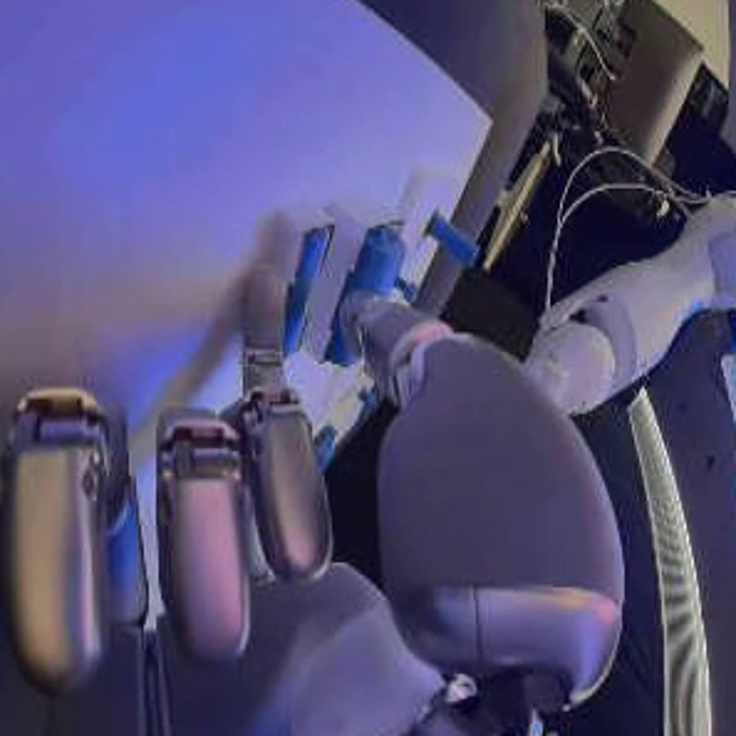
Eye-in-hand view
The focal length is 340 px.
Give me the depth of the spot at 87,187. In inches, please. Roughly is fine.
2 inches

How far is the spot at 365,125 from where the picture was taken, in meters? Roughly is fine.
0.13 meters

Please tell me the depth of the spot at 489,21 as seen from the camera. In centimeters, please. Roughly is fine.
18 centimeters

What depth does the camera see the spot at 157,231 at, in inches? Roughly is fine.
3 inches

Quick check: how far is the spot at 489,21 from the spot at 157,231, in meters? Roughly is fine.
0.24 meters

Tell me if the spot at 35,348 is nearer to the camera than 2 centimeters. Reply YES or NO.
NO

